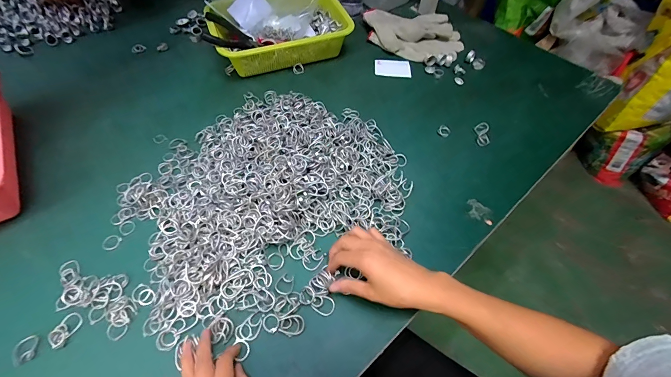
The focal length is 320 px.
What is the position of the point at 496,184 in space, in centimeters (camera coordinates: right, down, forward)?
(25.7, -0.6, 51.4)

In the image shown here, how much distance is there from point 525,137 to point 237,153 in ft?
1.636

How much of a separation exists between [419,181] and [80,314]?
49.0 centimetres

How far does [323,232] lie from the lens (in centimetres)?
45.6

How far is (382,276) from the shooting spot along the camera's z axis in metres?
0.355

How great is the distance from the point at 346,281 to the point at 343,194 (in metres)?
0.147

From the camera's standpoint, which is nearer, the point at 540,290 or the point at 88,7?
the point at 88,7

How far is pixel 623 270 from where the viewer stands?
1.287m

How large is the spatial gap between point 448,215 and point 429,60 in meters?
0.373

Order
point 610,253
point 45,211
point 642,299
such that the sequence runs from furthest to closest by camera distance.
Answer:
point 610,253, point 642,299, point 45,211

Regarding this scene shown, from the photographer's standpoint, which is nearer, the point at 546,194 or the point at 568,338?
the point at 568,338

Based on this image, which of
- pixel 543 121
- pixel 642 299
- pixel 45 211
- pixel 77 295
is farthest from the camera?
pixel 642 299

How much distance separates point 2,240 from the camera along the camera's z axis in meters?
0.442

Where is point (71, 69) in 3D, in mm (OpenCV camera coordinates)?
(-532, -240, 647)

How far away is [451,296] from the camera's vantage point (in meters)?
0.342

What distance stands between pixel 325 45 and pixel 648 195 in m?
1.632

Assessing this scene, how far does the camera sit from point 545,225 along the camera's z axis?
135.4 cm

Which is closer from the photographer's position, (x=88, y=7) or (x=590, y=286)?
(x=88, y=7)

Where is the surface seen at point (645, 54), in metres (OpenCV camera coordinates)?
(1.243, -0.538, 1.288)

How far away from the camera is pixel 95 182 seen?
20.08 inches

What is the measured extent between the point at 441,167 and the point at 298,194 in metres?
0.244

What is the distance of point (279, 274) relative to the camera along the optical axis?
0.421m

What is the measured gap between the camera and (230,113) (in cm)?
58.2
